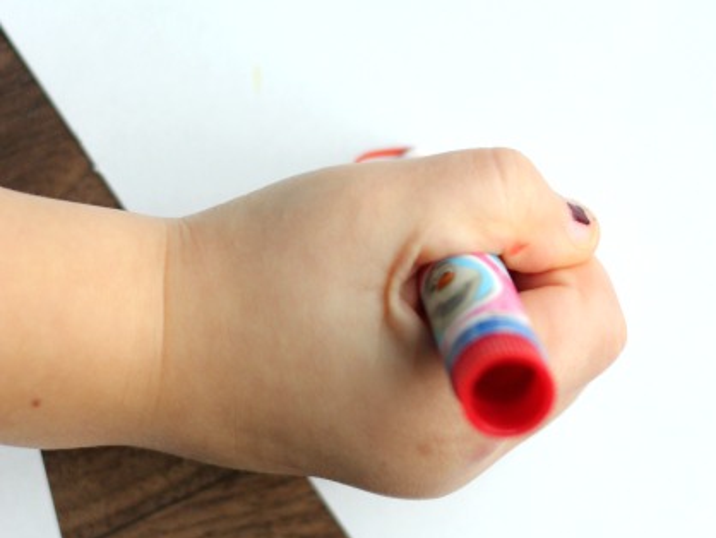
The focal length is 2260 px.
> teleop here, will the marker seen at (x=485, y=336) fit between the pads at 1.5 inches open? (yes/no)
yes
